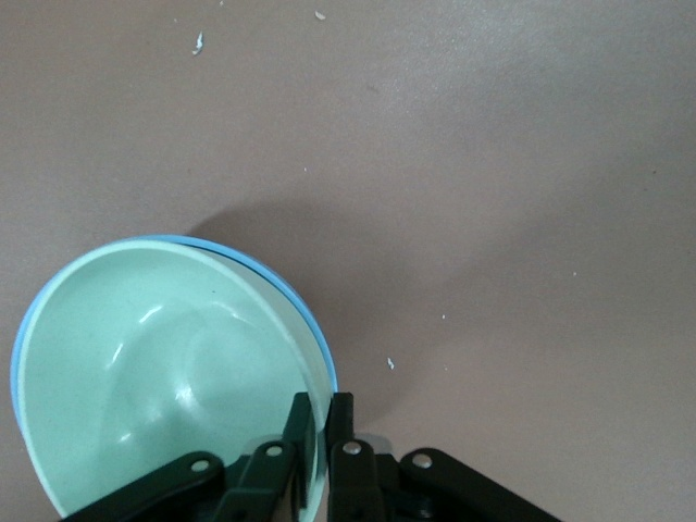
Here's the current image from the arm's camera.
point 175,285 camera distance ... 0.188 m
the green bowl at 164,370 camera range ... 0.203 m
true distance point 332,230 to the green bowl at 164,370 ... 0.106 m
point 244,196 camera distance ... 0.207 m
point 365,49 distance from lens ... 0.197 m
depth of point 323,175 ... 0.206 m
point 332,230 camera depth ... 0.210 m
